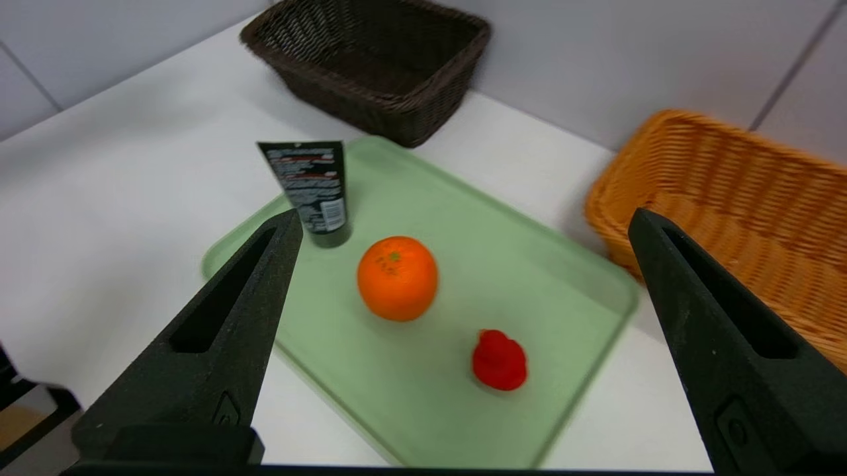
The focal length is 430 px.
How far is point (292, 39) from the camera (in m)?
0.618
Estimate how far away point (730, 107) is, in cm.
41.1
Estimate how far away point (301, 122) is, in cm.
59.5
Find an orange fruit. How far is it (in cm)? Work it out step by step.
Location: (398, 270)
Edge pixels: (397, 236), (397, 320)
Span in pixels = 320 - 236 = 84 px
Actual span ≈ 7.3 cm
Depth = focal length × actual span / span in pixels = 430 × 7.3 / 84 = 37.4 cm
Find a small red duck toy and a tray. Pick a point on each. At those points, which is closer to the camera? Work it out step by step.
Small red duck toy: at (498, 361), depth ≈ 35.2 cm
Tray: at (527, 286), depth ≈ 42.3 cm
Depths: 35.2 < 42.3
Closer to the camera: small red duck toy
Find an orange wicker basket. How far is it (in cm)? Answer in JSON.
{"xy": [751, 196], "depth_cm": 42.6}
